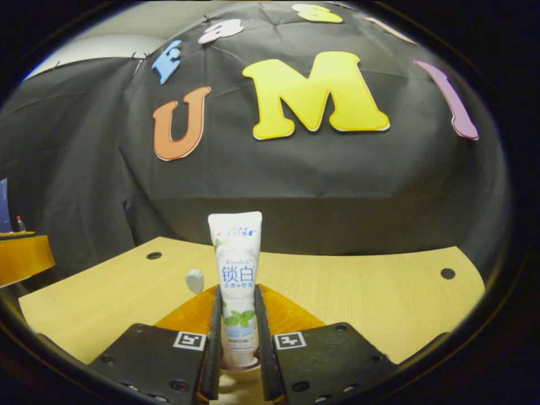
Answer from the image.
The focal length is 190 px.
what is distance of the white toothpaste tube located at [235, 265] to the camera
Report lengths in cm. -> 12 centimetres
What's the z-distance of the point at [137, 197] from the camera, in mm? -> 595 millimetres
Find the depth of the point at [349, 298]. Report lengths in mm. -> 264 millimetres
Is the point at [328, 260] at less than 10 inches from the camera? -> no
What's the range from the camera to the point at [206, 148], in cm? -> 48 centimetres
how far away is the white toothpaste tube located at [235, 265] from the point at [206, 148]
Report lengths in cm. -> 45 centimetres
